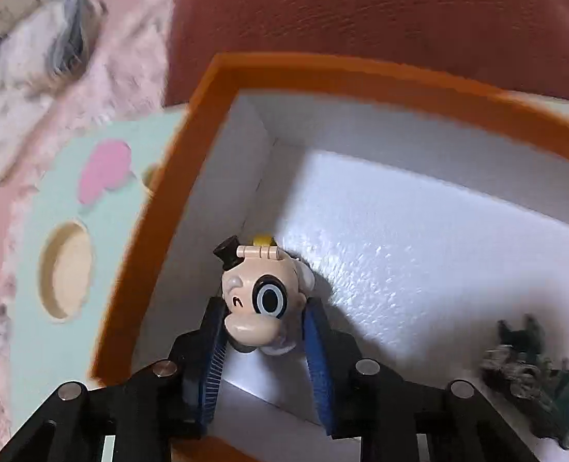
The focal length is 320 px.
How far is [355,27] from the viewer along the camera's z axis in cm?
13.3

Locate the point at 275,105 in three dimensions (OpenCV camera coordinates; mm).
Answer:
(-3, -49, 119)

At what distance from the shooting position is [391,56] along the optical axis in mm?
136

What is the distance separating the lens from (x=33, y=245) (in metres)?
0.210

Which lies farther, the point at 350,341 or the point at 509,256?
the point at 509,256

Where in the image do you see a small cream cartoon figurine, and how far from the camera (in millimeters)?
[258, 295], 104 millimeters

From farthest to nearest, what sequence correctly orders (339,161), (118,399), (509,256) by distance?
(339,161), (509,256), (118,399)

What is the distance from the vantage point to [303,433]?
10.6 cm

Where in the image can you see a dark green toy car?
(538, 388)

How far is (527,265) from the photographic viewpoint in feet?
0.353

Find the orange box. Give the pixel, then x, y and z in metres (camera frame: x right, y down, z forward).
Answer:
(367,80), at (0.026, -0.046, 0.088)

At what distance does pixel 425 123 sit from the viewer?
0.316 ft

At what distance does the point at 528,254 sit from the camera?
0.108 m

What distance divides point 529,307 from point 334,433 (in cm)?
10.2

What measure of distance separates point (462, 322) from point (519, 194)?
0.190ft

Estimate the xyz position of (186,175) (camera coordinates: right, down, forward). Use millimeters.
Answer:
(-34, -19, 105)

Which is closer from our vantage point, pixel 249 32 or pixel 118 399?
pixel 118 399

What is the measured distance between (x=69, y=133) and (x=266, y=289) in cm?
43.7

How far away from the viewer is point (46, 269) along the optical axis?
0.665 feet
